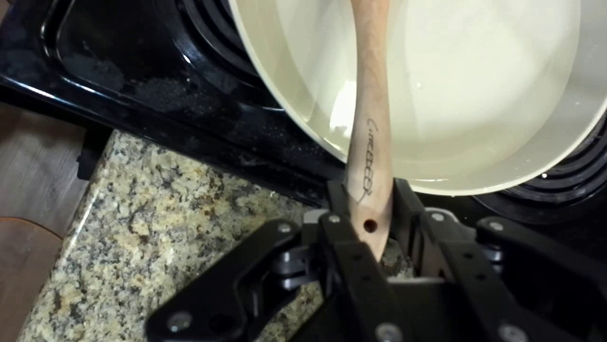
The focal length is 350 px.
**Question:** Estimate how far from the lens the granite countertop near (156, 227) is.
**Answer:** About 28.9 centimetres.

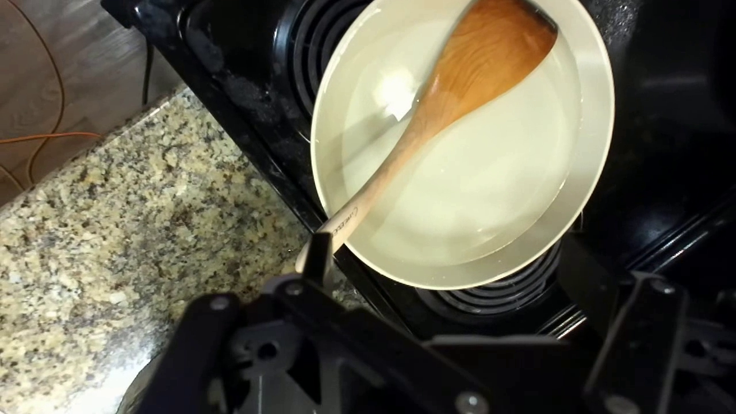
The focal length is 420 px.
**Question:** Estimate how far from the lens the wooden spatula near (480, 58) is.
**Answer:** About 37.9 centimetres.

